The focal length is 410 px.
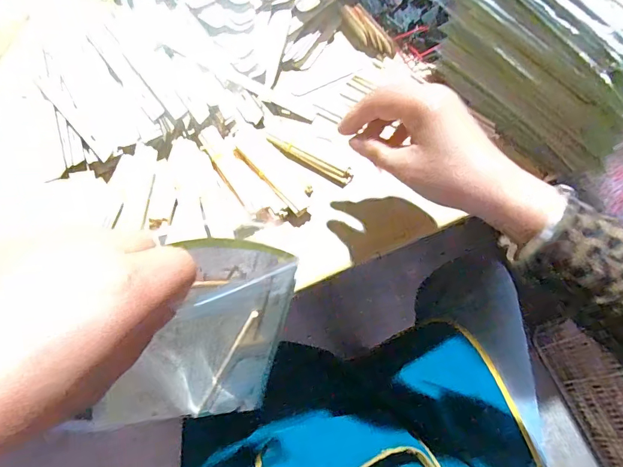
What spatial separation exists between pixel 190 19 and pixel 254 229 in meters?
0.28

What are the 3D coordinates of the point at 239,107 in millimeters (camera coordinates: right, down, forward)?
(-77, -136, 448)

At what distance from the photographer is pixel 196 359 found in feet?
1.17

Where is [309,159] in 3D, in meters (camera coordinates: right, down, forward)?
(-0.002, -0.077, 0.432)

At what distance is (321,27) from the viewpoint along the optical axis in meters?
0.50

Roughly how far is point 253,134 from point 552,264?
302 mm

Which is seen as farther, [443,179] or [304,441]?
[304,441]

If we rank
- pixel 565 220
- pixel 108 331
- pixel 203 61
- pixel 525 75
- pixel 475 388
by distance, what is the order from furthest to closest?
pixel 475 388 → pixel 203 61 → pixel 525 75 → pixel 565 220 → pixel 108 331

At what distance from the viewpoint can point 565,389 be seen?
3.262ft

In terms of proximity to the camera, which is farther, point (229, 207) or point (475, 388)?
point (475, 388)

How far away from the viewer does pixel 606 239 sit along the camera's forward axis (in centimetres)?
26.9

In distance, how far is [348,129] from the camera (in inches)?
13.29

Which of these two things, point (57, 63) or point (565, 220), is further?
point (57, 63)

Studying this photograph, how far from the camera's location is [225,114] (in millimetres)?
440

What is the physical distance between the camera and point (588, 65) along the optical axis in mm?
329

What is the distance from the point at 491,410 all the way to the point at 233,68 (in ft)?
1.63

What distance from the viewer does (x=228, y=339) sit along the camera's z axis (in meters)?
0.35

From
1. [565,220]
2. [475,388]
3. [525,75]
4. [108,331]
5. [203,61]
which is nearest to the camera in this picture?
[108,331]

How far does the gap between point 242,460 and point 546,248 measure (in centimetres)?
40.1

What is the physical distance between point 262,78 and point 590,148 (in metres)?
0.34

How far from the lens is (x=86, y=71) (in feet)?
1.52

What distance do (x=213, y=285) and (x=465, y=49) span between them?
0.35 meters

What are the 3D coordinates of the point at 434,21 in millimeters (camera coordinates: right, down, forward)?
(144, -250, 489)
